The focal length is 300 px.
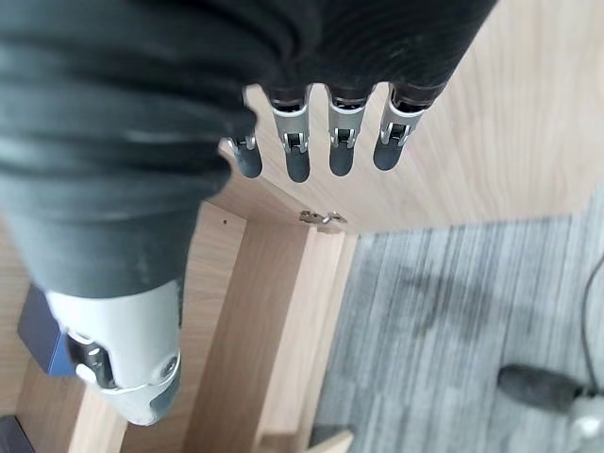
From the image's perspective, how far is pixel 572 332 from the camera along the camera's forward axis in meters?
0.487

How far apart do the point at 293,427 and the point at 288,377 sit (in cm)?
9.6

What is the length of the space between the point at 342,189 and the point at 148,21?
1.574ft

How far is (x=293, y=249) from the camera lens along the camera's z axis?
0.738 m

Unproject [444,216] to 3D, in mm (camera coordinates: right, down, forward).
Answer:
(301, -47, 572)

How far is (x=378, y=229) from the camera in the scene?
68.6 cm

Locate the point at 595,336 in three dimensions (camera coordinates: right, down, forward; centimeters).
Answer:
(50.0, 15.5, 47.1)

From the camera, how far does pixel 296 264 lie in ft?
2.371

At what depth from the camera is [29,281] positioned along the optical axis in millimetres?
507

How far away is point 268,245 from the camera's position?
778mm

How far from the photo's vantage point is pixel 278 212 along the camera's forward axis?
66.8 centimetres

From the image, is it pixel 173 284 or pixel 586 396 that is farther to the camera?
pixel 586 396

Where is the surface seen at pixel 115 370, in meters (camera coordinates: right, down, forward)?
(-0.038, 0.029, 0.066)

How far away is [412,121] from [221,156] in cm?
10.7

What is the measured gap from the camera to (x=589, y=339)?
1.556ft

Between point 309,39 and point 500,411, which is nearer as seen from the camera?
point 309,39

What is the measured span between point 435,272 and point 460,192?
20.6cm

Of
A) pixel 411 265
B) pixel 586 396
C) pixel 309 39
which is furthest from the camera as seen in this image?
pixel 411 265

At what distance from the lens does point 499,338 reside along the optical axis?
538mm

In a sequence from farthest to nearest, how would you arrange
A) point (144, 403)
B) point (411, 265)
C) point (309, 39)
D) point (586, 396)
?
1. point (411, 265)
2. point (586, 396)
3. point (144, 403)
4. point (309, 39)

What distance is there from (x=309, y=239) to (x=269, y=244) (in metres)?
0.115

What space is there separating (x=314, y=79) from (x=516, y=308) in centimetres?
63.5

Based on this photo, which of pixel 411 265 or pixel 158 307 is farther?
pixel 411 265
